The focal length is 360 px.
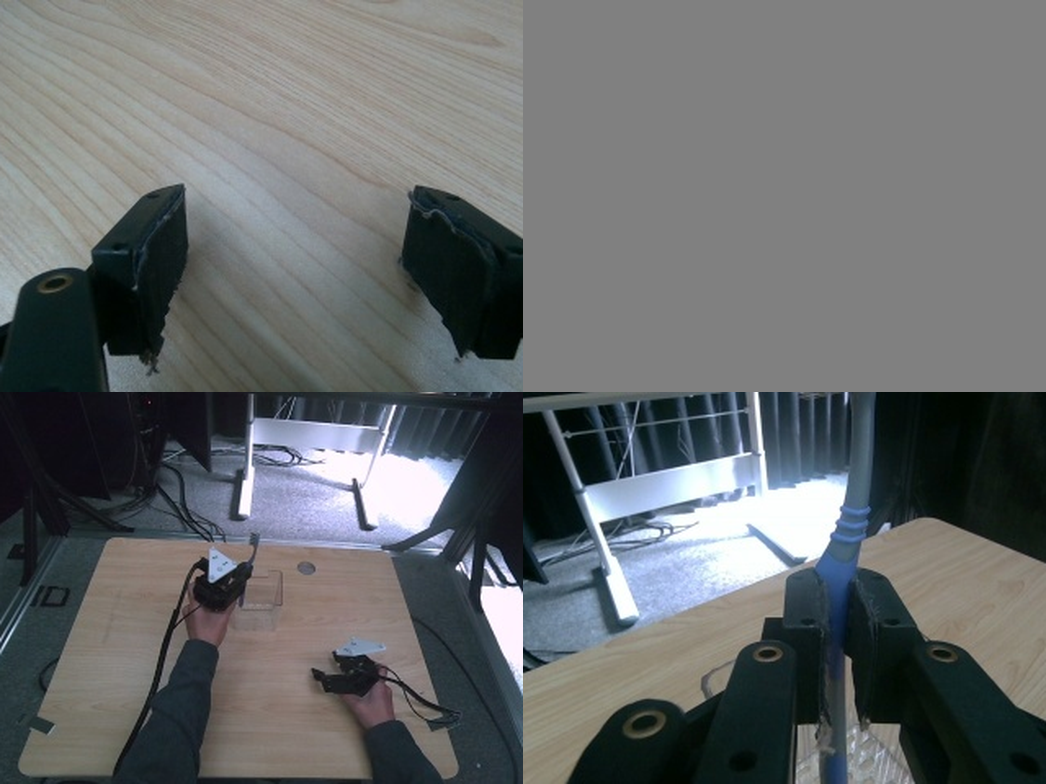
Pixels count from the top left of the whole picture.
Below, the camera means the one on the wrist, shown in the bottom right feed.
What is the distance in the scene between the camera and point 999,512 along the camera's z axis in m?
1.273

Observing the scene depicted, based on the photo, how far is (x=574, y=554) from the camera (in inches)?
66.58

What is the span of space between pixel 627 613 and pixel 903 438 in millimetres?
1210

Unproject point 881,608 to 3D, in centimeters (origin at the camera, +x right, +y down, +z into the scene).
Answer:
(2.3, 0.5, 8.4)

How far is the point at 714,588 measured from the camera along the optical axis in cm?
142.1

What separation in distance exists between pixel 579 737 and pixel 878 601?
10.92 inches

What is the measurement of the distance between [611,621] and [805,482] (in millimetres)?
1548

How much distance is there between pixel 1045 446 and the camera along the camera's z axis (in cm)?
108.4

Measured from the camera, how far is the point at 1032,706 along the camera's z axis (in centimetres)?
26.9

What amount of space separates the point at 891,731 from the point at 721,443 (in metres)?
1.761

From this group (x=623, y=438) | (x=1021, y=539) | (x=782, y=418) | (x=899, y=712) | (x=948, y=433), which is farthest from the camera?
(x=782, y=418)

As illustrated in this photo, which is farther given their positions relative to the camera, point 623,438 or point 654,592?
point 623,438

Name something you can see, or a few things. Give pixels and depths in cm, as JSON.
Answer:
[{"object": "slim blue-and-grey plastic toothbrush-like handle", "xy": [847, 543], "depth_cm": 9.5}]

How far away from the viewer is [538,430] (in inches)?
60.89

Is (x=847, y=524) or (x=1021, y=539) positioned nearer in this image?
(x=847, y=524)

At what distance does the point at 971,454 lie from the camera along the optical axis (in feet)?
4.239

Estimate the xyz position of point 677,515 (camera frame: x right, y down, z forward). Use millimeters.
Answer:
(-592, -404, 1988)

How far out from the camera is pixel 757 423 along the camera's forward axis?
59.62 inches
